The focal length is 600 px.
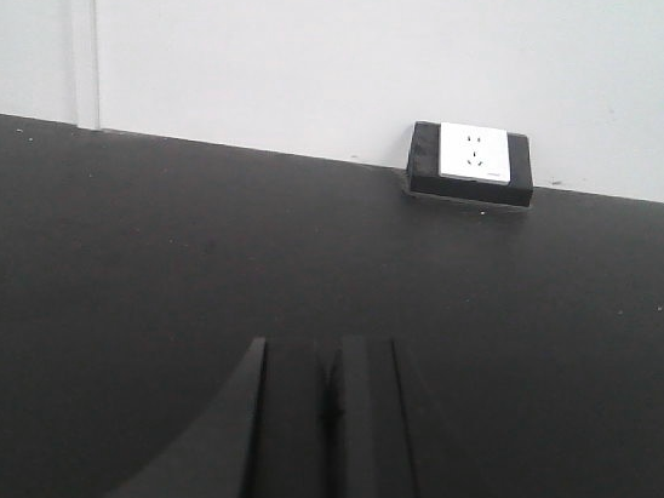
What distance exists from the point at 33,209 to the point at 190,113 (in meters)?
0.279

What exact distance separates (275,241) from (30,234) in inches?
8.19

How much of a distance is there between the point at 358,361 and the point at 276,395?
0.051 ft

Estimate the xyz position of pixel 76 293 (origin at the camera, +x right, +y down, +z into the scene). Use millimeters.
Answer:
(-186, 33, 442)

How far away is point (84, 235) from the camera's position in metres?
0.521

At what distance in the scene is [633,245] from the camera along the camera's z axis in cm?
65.7

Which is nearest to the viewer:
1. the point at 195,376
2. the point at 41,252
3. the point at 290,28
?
the point at 195,376

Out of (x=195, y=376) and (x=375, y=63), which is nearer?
(x=195, y=376)

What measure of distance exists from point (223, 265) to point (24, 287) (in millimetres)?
147

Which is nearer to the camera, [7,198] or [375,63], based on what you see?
[7,198]

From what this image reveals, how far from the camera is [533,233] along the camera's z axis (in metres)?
0.652

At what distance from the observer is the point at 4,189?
0.585 metres

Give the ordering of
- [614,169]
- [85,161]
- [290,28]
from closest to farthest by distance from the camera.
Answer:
[85,161]
[290,28]
[614,169]

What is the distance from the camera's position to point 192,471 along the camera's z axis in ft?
0.255

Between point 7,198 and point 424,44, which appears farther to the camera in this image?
point 424,44

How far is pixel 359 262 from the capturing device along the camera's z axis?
54.2cm

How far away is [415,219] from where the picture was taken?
643 mm

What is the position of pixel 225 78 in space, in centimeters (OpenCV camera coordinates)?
(-13.5, -21.8, 75.9)

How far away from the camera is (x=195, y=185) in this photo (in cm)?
65.3

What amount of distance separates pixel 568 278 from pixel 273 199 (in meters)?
0.307

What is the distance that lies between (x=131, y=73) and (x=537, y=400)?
24.50 inches

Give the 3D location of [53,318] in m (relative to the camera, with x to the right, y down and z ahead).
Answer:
(-0.189, 0.047, 0.413)

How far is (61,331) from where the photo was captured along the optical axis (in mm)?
401
